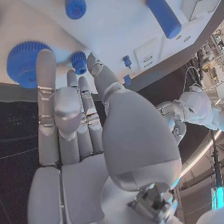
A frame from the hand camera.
### i need the depth for the surface at <127, 56>
175 millimeters

### Identify whichever of the blue gear at pixel <28, 63> and the surface at <75, 57> lies farther from the camera.
the surface at <75, 57>

### Tell me the distance between the camera and the surface at <114, 24>.
81 millimeters

### Camera-to-surface at <136, 4> range?
63 millimeters

